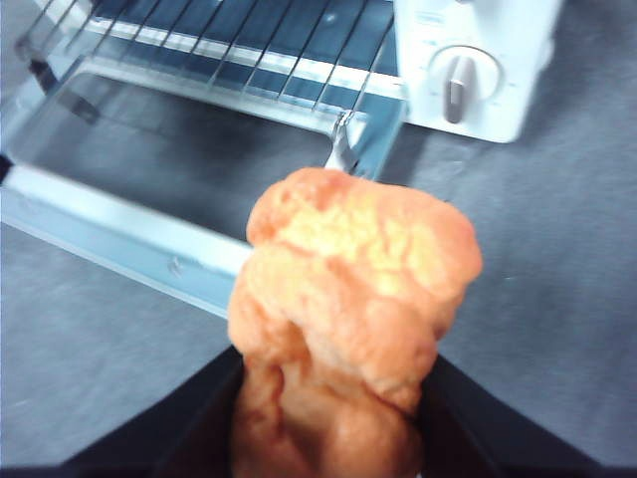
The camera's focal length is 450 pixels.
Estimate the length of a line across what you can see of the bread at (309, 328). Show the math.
Actual size ≈ 4.4 cm
Edge pixels: (228, 310), (435, 358)
Apparent size = √((435 - 228)² + (358 - 310)²) = 212 px
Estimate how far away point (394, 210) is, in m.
0.10
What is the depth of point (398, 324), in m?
0.08
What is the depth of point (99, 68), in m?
0.41
